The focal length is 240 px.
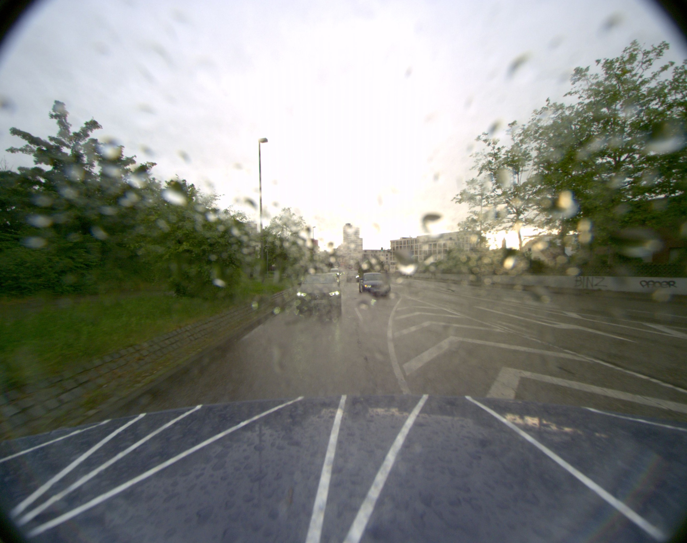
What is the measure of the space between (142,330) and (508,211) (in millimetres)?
26066

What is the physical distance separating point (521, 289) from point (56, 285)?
2649 cm

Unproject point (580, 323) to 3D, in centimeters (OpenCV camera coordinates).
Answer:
(696, 146, 713)

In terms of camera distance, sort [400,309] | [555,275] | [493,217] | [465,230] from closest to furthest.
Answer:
[400,309] → [555,275] → [493,217] → [465,230]

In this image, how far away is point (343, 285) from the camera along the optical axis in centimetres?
2706

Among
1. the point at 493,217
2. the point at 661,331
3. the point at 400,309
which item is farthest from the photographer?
the point at 493,217

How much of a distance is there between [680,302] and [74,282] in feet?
80.5

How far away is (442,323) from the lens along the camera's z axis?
24.5ft

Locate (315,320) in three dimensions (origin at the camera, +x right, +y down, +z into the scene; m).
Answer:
(-1.04, 1.63, 8.50)

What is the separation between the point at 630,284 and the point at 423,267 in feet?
144

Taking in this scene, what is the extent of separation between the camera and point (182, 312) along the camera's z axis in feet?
19.5

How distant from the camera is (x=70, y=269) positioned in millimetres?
9193

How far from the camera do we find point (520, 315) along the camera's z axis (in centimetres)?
847

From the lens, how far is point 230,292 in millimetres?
8011

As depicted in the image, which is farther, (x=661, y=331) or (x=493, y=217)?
(x=493, y=217)

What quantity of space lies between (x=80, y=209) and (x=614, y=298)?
991 inches

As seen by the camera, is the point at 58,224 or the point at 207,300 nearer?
the point at 207,300

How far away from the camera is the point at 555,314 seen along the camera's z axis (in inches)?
340

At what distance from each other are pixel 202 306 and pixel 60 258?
720 cm

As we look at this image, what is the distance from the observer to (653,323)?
22.9 ft

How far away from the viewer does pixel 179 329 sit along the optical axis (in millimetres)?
5080

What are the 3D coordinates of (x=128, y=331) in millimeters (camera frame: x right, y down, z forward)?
(-3806, 1010, 4241)

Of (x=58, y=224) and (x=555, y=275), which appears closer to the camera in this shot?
(x=58, y=224)
